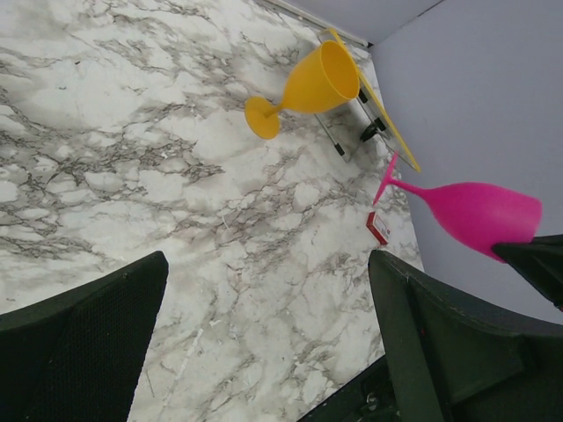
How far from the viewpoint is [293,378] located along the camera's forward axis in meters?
0.510

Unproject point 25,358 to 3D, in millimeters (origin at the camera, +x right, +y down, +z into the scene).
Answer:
(-50, 28, 67)

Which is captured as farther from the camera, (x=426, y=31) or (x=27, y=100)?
(x=426, y=31)

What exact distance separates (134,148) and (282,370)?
365 millimetres

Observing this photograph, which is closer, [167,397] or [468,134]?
[167,397]

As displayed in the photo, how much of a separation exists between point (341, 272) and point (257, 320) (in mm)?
215

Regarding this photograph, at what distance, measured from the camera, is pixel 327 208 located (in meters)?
0.649

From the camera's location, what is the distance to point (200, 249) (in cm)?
44.7

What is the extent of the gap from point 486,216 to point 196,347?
36.6 centimetres

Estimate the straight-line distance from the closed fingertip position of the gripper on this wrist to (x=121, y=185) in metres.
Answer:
0.308

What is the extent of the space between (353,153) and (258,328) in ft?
1.439

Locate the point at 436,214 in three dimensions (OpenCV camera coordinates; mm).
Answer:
(182, -1, 412)

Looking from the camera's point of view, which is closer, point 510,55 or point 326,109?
point 326,109

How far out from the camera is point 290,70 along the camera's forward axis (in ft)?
2.159

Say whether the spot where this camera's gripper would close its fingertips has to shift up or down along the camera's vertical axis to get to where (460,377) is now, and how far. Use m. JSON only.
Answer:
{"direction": "down", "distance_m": 0.017}

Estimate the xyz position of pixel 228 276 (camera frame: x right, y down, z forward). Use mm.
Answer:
(-77, 83, 469)

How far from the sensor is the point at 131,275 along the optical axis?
114 mm

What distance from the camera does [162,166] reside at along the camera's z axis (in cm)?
43.4

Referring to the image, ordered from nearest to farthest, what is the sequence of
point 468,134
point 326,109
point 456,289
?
point 456,289 → point 326,109 → point 468,134

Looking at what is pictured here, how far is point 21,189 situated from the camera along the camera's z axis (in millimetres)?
327

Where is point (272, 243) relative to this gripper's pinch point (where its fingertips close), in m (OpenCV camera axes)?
(-0.012, 0.024, 0.386)

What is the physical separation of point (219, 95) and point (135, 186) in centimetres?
20.5

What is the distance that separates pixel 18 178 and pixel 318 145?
19.01 inches

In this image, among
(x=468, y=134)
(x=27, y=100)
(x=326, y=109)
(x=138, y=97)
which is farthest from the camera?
(x=468, y=134)

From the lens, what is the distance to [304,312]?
55.3 centimetres

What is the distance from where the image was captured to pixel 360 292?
66.7cm

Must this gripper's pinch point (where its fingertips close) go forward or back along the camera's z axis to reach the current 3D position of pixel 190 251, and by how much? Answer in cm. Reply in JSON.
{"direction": "forward", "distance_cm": 28.8}
